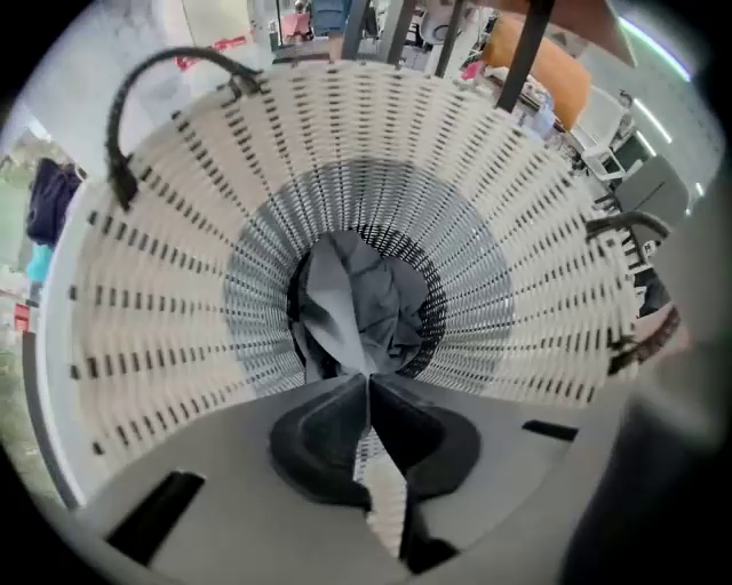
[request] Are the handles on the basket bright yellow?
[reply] No, the basket's handles are dark.
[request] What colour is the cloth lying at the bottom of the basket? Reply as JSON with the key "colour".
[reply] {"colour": "grey"}
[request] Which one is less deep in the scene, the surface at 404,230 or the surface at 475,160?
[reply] The surface at 475,160.
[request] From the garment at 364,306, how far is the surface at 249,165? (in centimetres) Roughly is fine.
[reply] ~29cm.
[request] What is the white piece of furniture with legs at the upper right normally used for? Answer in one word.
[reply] Sitting
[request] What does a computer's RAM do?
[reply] Temporarily holds data in use
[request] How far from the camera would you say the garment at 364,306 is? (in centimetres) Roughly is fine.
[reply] ~35cm.
